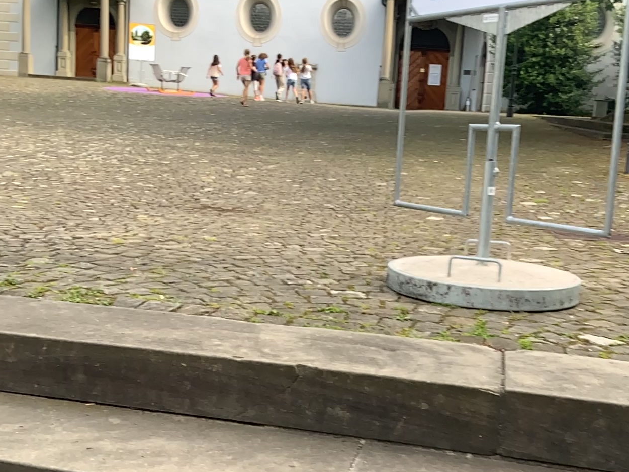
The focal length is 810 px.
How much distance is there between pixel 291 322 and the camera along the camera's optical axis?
2215mm

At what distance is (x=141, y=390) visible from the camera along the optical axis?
1824mm

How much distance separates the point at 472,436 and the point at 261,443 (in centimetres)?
44

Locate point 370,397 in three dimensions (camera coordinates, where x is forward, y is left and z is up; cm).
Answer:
(171, -12, -34)

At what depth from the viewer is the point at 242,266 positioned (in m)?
3.10

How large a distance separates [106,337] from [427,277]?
42.4 inches

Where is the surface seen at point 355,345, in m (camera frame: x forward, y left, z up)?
(1.96, -0.10, -0.27)

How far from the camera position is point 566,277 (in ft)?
8.66

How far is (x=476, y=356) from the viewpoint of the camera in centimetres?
185

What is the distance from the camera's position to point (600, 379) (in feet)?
5.54

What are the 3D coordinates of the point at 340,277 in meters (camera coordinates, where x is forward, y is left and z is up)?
(2.96, -0.10, -0.15)

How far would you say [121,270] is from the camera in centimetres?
289

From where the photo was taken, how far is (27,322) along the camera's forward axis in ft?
6.42

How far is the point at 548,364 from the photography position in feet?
5.87
